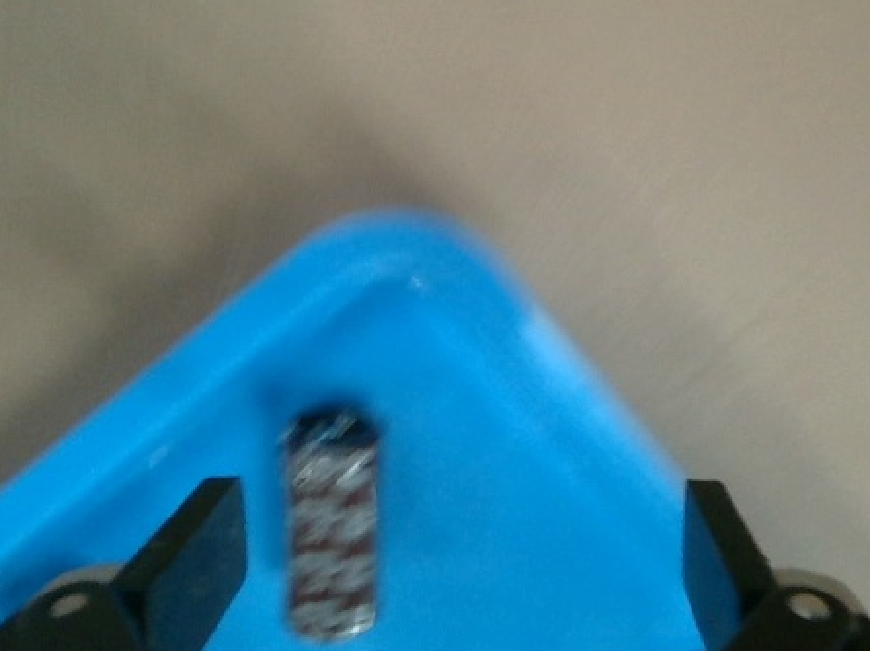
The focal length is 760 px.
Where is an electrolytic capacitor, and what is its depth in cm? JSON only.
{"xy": [330, 527], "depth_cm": 21.9}
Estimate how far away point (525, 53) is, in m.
0.22
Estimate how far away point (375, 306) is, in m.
0.22
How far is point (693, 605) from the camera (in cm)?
14.1
